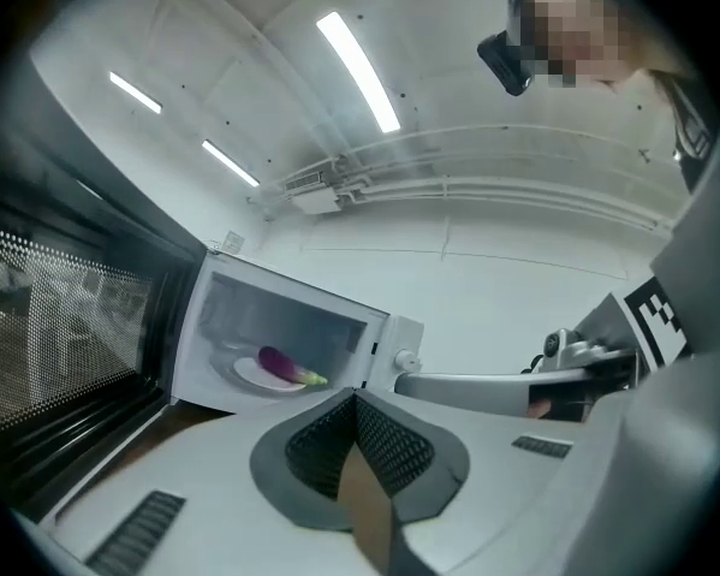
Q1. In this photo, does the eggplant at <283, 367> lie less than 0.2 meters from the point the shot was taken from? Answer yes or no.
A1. no

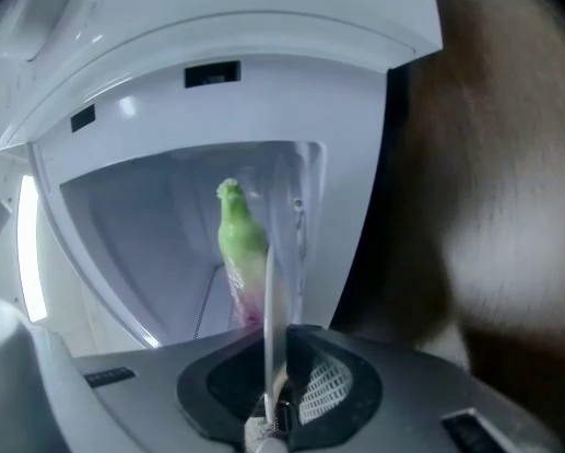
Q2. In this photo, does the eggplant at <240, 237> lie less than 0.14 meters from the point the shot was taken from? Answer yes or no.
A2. yes

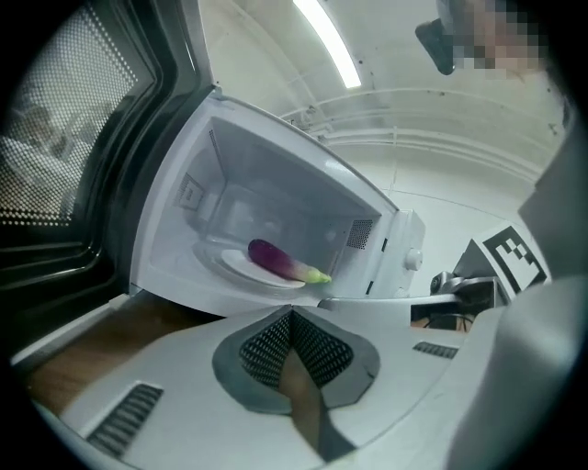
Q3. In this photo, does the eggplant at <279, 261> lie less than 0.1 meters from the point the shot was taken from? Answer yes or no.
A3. no

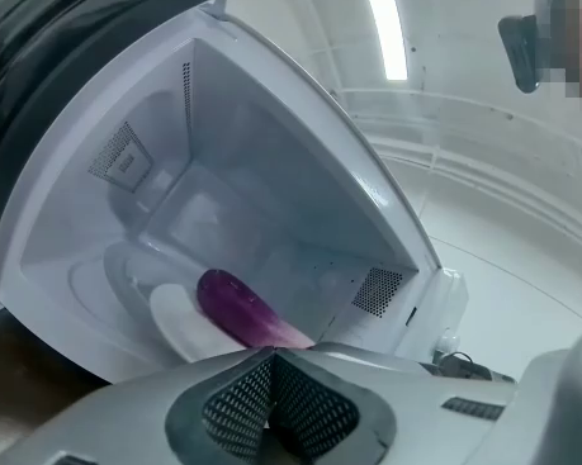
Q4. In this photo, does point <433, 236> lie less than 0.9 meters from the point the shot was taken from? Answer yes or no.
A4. no

